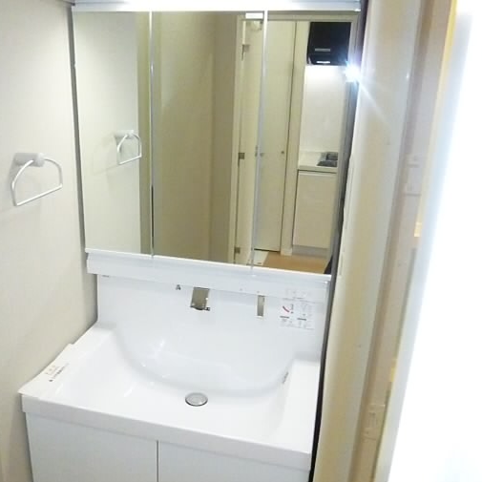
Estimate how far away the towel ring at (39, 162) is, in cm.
117.2
